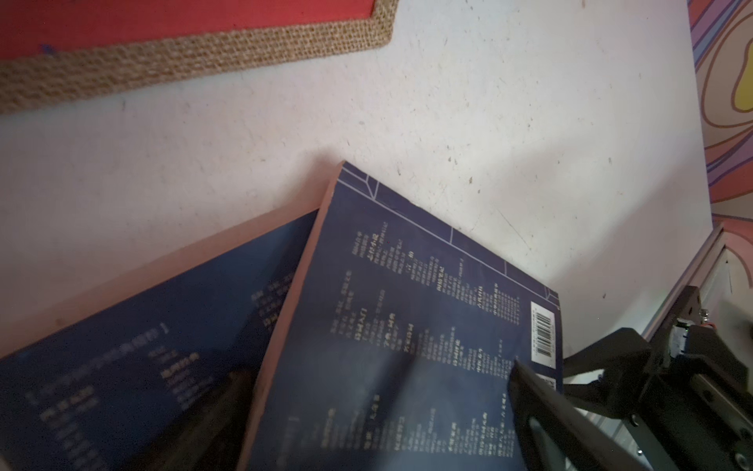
To swap the barcode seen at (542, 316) and the navy book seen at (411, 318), which way should someone at the camera slide the navy book, left or right?
Right
Pushing the barcode from its left side in the image, would it travel toward the edge or the middle of the photo?
The edge
